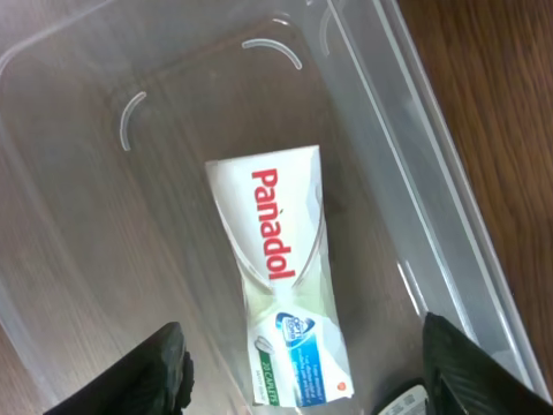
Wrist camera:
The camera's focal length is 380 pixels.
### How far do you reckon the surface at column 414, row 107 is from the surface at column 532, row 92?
6.2 cm

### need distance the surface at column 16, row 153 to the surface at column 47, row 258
6.0 cm

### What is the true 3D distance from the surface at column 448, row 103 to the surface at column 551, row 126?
5.6 cm

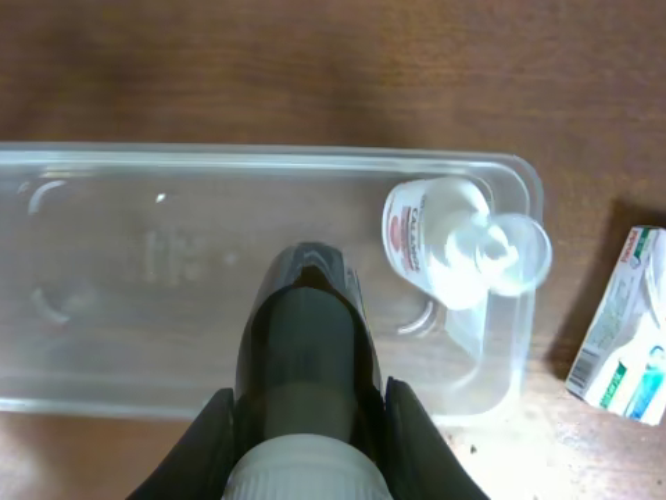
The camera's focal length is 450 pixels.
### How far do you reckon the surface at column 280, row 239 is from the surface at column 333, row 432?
24.6 cm

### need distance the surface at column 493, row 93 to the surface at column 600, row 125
7.5 cm

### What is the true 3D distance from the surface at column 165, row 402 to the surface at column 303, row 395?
28.8 cm

